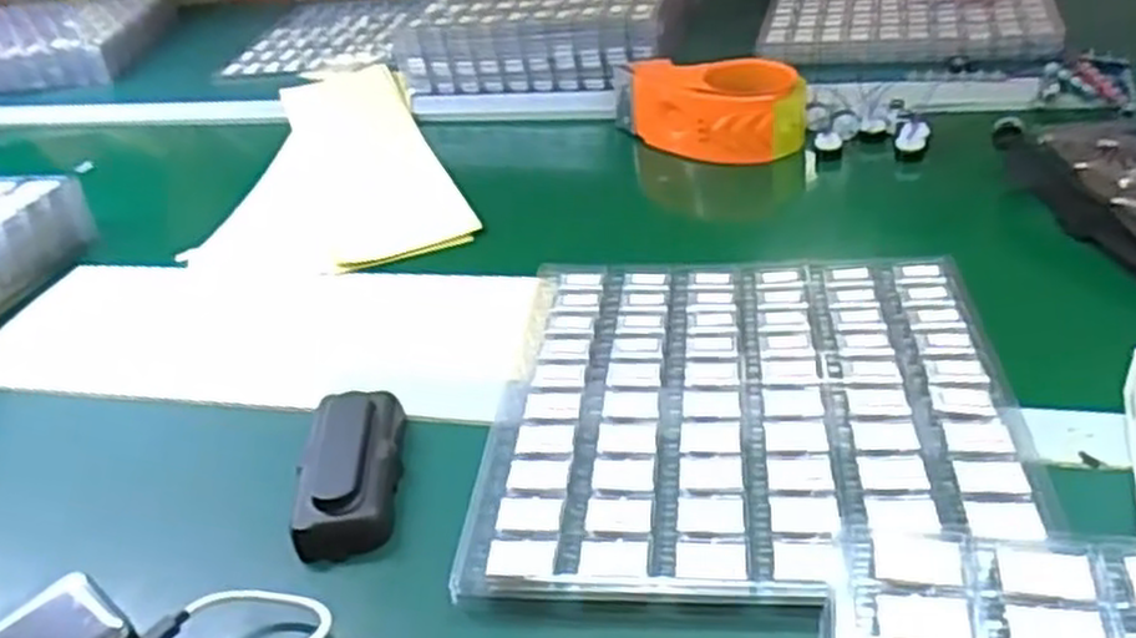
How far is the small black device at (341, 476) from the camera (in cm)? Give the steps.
Edges: (359, 391), (338, 561)
Physical span ≈ 9.0 cm
Span in the image = √((359 - 338)² + (561 - 391)²) = 171 px
Focal length ≈ 940 px
Depth = focal length × physical span / span in the image = 940 × 9.0 / 171 = 49.5 cm
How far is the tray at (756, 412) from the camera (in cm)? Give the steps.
Edges: (458, 536), (1065, 524)
Physical span ≈ 33.1 cm
Span in the image = √((1065 - 458)² + (536 - 524)²) = 607 px
Depth = focal length × physical span / span in the image = 940 × 33.1 / 607 = 51.3 cm
